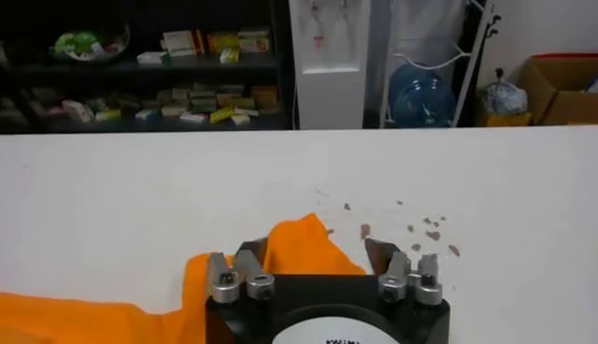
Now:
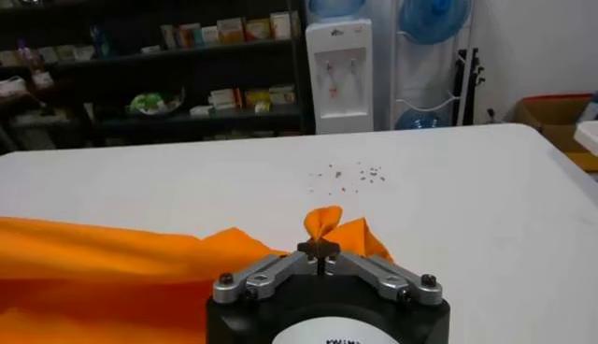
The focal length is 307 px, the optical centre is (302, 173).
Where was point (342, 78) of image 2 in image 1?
[331, 23]
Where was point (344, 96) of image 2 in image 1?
[332, 47]
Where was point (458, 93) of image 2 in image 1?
[468, 49]
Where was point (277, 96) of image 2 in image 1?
[249, 43]
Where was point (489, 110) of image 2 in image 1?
[497, 70]
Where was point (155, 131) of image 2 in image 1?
[97, 81]
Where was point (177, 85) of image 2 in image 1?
[118, 21]
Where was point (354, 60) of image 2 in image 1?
[347, 0]
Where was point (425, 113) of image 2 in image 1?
[426, 71]
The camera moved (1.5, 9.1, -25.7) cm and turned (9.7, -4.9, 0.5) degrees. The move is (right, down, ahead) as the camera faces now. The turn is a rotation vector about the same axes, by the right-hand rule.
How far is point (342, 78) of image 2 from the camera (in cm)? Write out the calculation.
Match in image 1: (331, 23)
Lens distortion: small
With the camera's turn undone = (331, 23) rotated by (-9.7, 4.9, -0.5) degrees = (354, 81)
Parallax in x = 354 - 342 = 12 px
Pixels from centre = 354 - 302 = 52 px
Depth = (focal length × move right - pixels from centre × move ahead) / parallax = (307 × 1.5 - 52 × (-25.7)) / 12 = (460.5 - (-1336.4)) / 12 = 1796.9 / 12 = 149.7 cm
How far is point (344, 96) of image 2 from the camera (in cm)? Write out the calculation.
Match in image 1: (332, 47)
Lens distortion: small
With the camera's turn undone = (332, 47) rotated by (-9.7, 4.9, -0.5) degrees = (356, 103)
Parallax in x = 356 - 344 = 12 px
Pixels from centre = 356 - 302 = 54 px
Depth = (focal length × move right - pixels from centre × move ahead) / parallax = (307 × 1.5 - 54 × (-25.7)) / 12 = (460.5 - (-1387.8)) / 12 = 1848.3 / 12 = 154.0 cm
